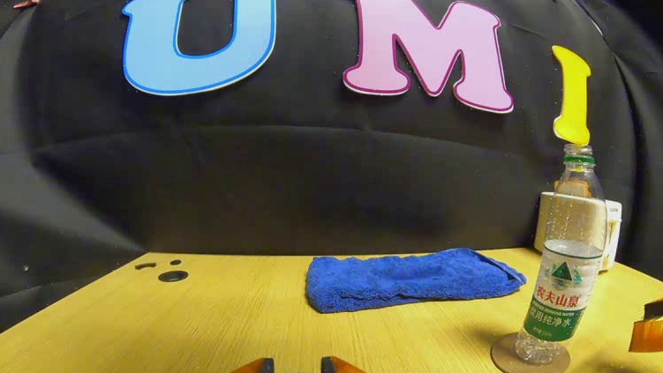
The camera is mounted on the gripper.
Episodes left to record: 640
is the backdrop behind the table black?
Yes, it's black.

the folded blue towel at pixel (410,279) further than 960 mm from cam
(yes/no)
No

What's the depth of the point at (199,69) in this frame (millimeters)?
About 412 mm

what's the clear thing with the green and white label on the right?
A plastic water bottle.

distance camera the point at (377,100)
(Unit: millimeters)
About 471 mm

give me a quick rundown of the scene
A light wooden tabletop holds a blue cloth near the back and a clear plastic bottle on the right, with a cream-coloured object behind the bottle. A black fabric backdrop hangs behind, with large blue, pink and yellow letters on it. Gripper tips poke in at the bottom edge.

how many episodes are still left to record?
There are 640 episodes left to record.

